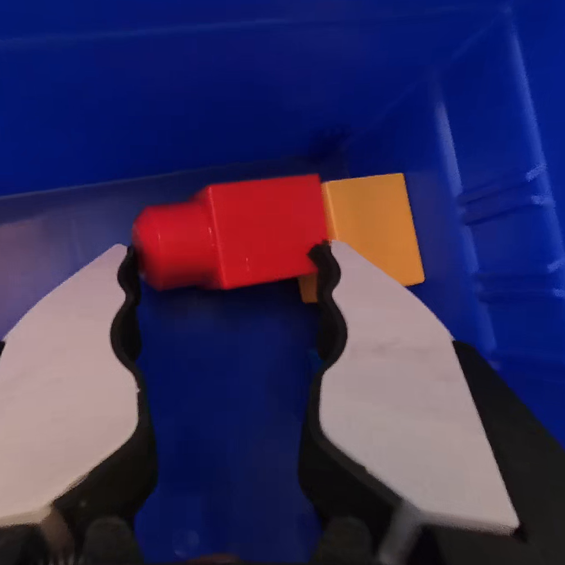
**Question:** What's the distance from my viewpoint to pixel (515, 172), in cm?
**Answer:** Around 12.2 centimetres.

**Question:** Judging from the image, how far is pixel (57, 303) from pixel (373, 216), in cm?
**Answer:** Around 9.6 centimetres.

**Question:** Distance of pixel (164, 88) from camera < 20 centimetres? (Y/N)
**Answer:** Y.

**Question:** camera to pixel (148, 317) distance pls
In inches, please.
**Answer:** 6.2 inches.

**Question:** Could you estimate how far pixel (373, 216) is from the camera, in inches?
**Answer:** That's 5.7 inches.

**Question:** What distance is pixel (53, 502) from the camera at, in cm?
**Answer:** Close to 5.8 centimetres.

